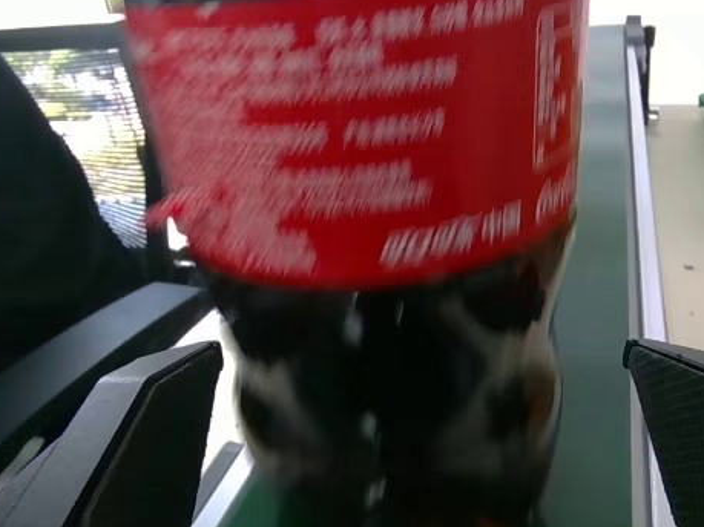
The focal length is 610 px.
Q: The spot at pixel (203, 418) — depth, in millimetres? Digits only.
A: 90
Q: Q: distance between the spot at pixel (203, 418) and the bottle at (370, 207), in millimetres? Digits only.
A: 42
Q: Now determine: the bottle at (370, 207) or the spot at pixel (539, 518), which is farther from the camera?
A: spot at pixel (539, 518)
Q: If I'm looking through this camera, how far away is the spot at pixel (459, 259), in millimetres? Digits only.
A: 80
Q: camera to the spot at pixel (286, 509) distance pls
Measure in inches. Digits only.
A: 5.0
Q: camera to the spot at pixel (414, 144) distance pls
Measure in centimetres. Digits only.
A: 7.1
